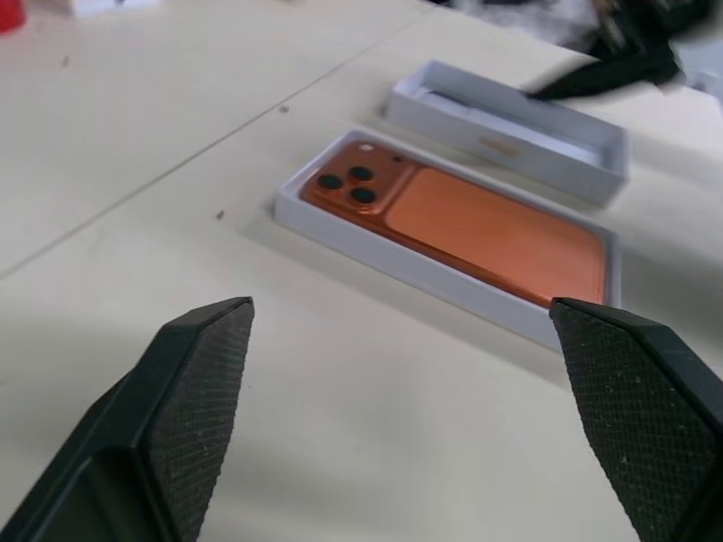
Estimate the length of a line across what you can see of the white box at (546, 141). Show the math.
Physical size: about 18.5 cm
Edges: (399, 82), (626, 173)
Size in pixels = sqrt((626 - 399)^2 + (173 - 82)^2) = 245 px
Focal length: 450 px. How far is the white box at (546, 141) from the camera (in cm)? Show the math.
Distance = focal length * physical size / size in pixels = 450 * 18.5 / 245 = 34.0 cm
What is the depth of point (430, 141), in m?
0.343
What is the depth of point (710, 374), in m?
0.065
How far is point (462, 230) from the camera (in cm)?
23.3
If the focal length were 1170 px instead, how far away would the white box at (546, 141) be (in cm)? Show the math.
Distance = focal length * physical size / size in pixels = 1170 * 18.5 / 245 = 88.3 cm
